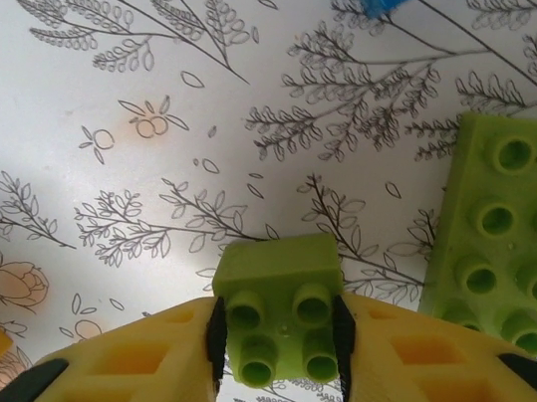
**If this photo were printed on thin paper and viewed through the back against a light, would the light green lego brick near (x=513, y=225) appear to the left or right of the small green brick near (x=278, y=286)?**
left

**Cropping away the upper part of the picture bit by bit, which of the small green brick near (x=278, y=286) or the light green lego brick near (x=513, y=225) is the last to remain?**
the small green brick

**From the camera's view, to which side is the light green lego brick near (x=513, y=225) displaced from the gripper, left or right?**
right

